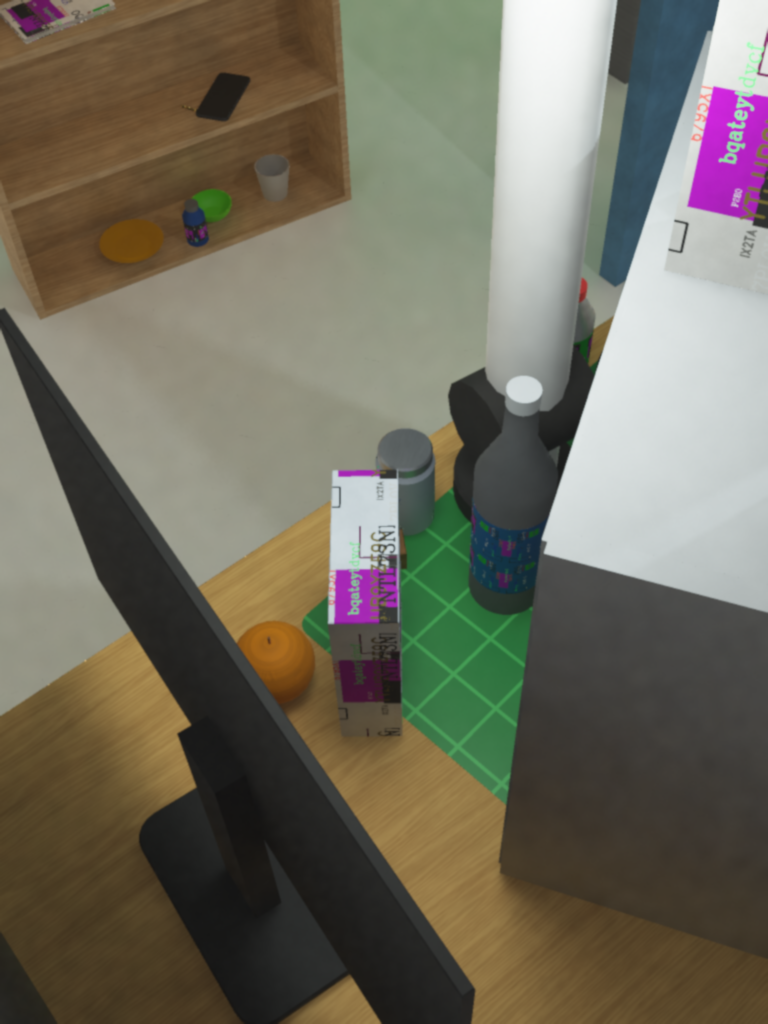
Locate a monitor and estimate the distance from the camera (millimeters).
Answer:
(244, 783), 884 millimeters

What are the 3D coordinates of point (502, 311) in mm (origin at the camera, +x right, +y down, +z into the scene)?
(104, -177, 1106)

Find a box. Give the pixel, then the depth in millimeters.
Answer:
(366, 602), 1035 millimeters

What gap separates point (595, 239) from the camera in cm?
282.8

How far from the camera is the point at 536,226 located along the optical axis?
3.324ft

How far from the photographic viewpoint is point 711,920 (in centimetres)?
103.9

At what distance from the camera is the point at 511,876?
1.111 m

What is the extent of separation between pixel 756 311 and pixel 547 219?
0.820 ft

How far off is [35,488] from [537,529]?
1540 millimetres

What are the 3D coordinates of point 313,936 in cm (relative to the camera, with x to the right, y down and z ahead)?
(-6.0, 36.4, 107.7)

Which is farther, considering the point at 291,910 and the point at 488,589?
the point at 488,589

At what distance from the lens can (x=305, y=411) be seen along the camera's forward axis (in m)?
2.554

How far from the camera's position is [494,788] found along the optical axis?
45.72 inches

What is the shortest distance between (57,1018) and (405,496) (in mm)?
572

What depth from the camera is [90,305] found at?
2.748 meters

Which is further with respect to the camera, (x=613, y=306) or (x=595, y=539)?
(x=613, y=306)

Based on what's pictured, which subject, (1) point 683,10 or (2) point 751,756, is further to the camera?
(1) point 683,10

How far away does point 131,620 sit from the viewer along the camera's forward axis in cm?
105.7

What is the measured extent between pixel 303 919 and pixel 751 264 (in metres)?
0.659
